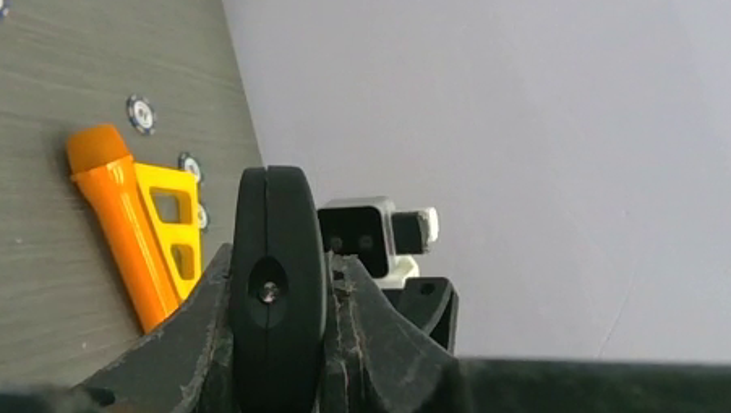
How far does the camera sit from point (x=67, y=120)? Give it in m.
0.551 m
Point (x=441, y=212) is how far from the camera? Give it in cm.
84.2 cm
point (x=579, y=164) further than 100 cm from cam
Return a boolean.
false
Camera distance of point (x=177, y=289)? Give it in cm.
60.4 cm
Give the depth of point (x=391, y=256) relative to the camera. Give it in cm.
38.2 cm
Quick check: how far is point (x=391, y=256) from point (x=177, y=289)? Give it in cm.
28.8 cm
